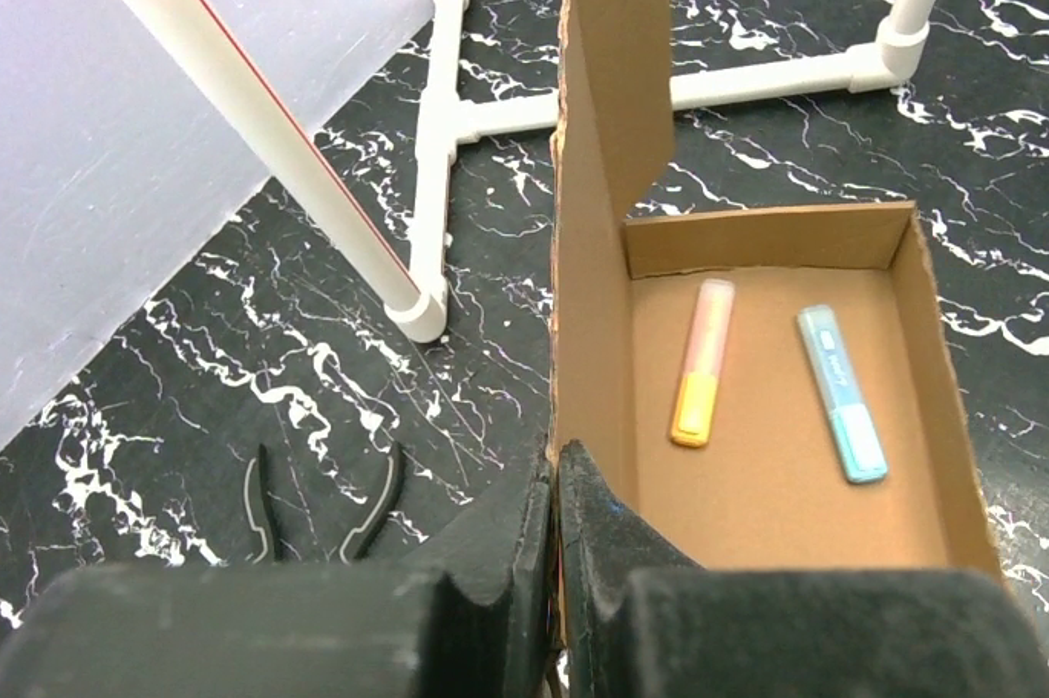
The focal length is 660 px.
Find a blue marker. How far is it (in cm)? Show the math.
Pixel: (841, 394)
Endpoints: (812, 306), (870, 481)
Span in pixels = √((870 - 812)² + (481 - 306)²) = 184 px
Actual span ≈ 11.3 cm
Distance from the camera = focal length · actual span / span in pixels = 660 · 11.3 / 184 = 40.5 cm
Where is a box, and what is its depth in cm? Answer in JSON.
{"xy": [751, 499], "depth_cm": 40.1}
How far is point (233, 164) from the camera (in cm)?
57.6
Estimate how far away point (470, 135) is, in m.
0.555
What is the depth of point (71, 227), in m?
0.499
